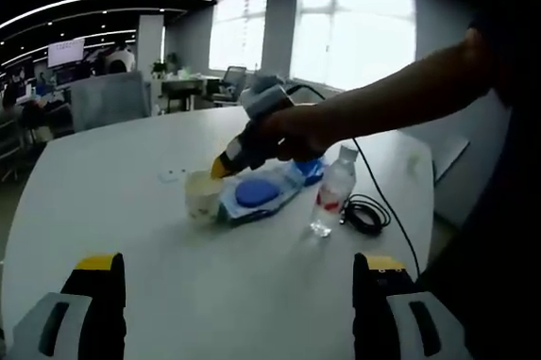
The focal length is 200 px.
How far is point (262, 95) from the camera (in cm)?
28.6
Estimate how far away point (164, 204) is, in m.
0.380
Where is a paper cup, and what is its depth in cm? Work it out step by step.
Location: (202, 188)
Edge pixels: (185, 197), (219, 197)
Apparent size = 219 - 185 = 34 px
Real size ≈ 5.6 cm
Depth = focal length * real size / apparent size = 200 * 5.6 / 34 = 32.9 cm
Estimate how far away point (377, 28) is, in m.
1.492
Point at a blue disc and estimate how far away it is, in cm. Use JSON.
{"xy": [254, 191], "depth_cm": 42.0}
